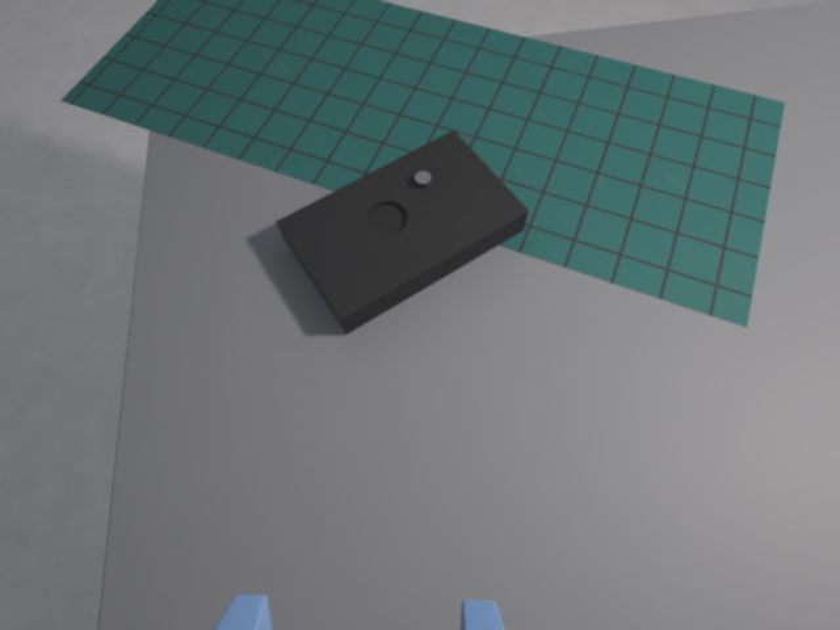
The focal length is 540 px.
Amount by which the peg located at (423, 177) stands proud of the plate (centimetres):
0.6 cm
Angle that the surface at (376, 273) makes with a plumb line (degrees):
90°
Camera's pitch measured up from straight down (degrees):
26°
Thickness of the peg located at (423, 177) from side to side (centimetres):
1.3 cm
